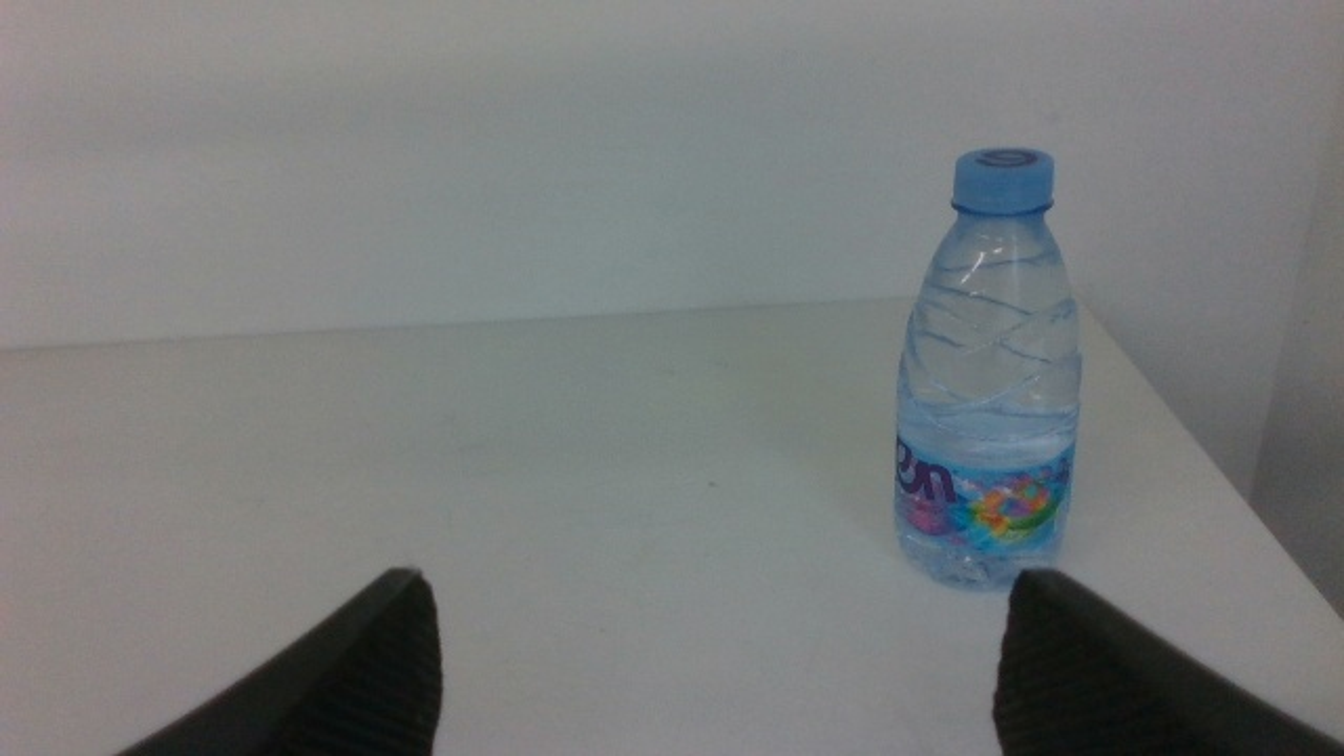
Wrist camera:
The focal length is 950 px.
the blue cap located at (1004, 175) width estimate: 31 millimeters
